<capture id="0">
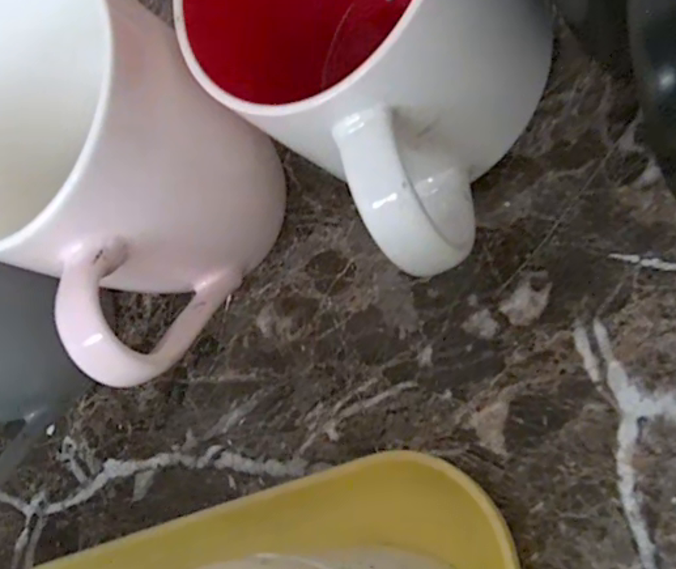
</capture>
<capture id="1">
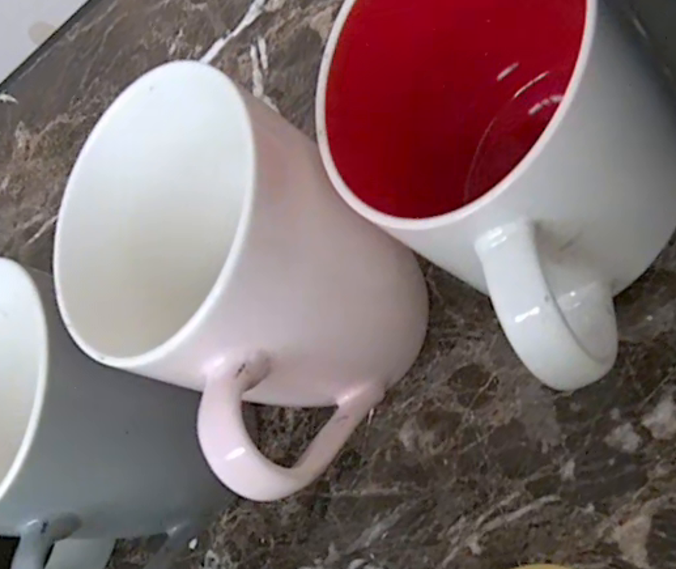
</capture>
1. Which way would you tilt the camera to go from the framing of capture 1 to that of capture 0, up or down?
down
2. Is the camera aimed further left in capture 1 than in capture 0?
yes
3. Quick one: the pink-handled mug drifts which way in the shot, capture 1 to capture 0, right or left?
left
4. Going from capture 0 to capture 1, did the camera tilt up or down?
up
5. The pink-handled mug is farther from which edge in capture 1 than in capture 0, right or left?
left
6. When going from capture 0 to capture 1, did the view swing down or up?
up
